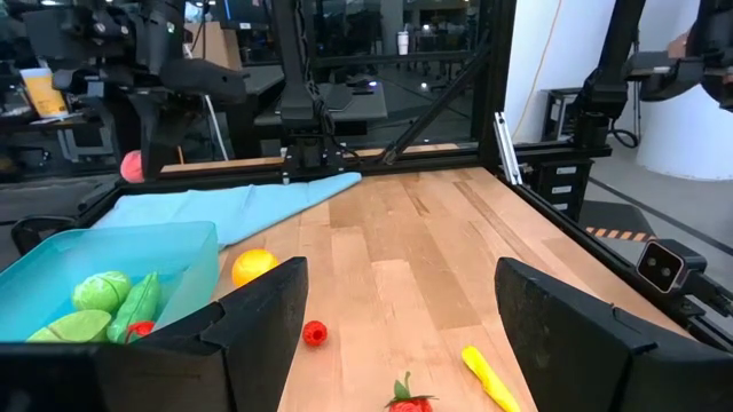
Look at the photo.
Is the gripper going to be short of the container @ (172, 250) even after moving 30 inches in the direction it points? (yes/no) no
How far must I translate sideways so my jaws align with the container @ (172, 250)? (in inches) No need to be exact. That's 10 inches left.
